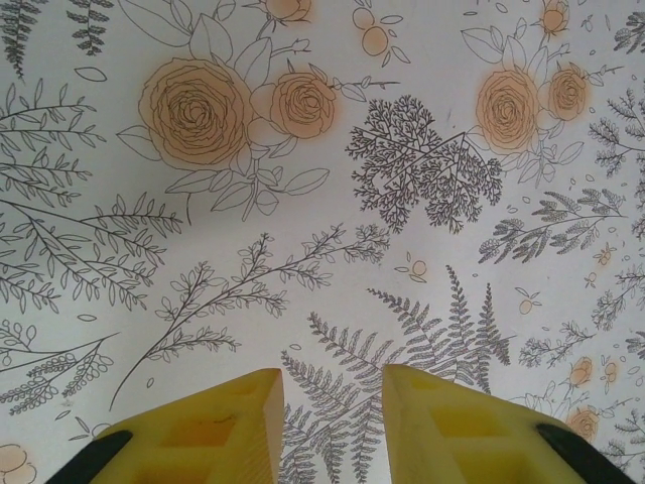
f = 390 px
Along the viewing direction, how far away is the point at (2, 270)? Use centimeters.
12.9 centimeters
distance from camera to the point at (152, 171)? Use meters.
0.141 meters
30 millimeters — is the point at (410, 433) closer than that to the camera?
no
